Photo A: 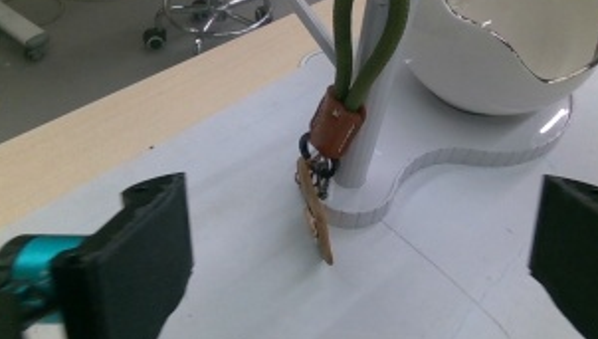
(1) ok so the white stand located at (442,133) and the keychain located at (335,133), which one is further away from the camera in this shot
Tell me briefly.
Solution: The more distant is the white stand.
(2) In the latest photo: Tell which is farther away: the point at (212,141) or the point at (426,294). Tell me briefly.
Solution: Farther: the point at (212,141)
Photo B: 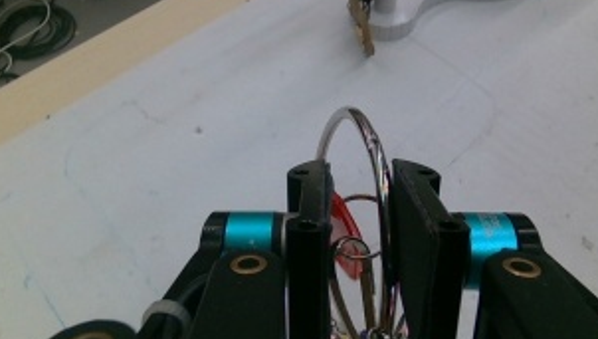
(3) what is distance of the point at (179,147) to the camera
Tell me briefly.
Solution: Close to 32.7 centimeters.
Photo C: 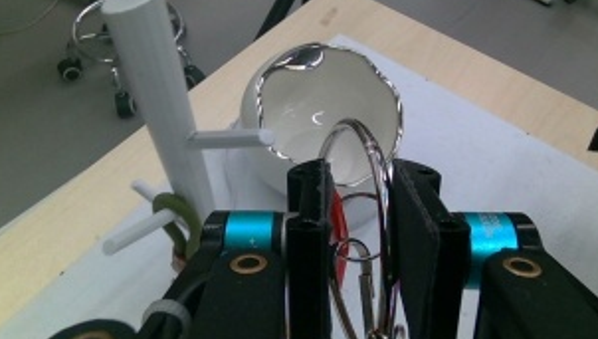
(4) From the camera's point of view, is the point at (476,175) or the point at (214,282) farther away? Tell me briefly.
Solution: It would be the point at (476,175).
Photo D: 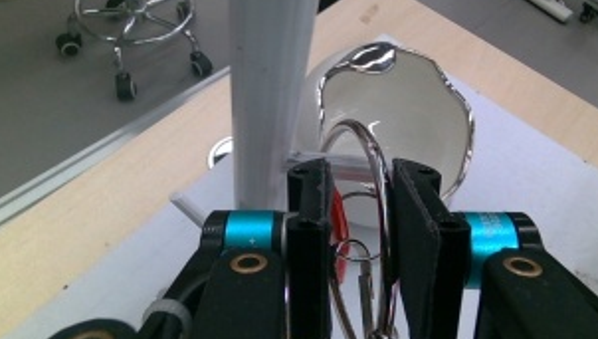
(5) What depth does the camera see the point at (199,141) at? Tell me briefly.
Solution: About 39.8 centimeters.
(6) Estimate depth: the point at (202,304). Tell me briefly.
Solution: Somewhere near 6.3 centimeters.
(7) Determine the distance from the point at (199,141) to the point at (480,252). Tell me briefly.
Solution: My estimate is 34.5 centimeters.
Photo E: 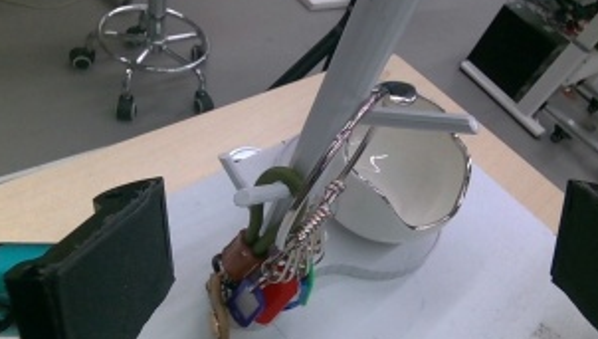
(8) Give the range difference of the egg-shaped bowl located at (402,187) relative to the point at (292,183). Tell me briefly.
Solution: By about 18.4 centimeters.
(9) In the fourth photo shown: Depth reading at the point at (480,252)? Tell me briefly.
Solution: Its depth is about 7.9 centimeters.
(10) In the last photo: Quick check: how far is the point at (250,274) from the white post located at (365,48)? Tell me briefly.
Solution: Around 15.3 centimeters.
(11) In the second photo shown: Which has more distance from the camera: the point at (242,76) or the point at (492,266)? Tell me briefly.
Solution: the point at (242,76)
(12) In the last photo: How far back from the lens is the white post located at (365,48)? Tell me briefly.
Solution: About 15.3 centimeters.
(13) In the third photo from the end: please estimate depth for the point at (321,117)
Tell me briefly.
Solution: 39.6 centimeters or so.
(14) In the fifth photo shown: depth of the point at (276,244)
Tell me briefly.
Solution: Approximately 23.2 centimeters.
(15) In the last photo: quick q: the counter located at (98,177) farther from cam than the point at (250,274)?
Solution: yes
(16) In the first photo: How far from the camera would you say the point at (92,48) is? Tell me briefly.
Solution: I'd say 131.4 centimeters.
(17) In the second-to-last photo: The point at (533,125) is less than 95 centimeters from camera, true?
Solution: yes
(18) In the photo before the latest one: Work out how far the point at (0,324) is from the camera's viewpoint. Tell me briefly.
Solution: 29.6 centimeters from the camera.
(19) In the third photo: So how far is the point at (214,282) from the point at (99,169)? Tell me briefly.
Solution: I get 40.6 centimeters.
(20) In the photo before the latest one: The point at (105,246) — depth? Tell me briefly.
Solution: Maybe 33.2 centimeters.
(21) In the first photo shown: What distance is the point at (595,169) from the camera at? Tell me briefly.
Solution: Its depth is about 29.1 centimeters.
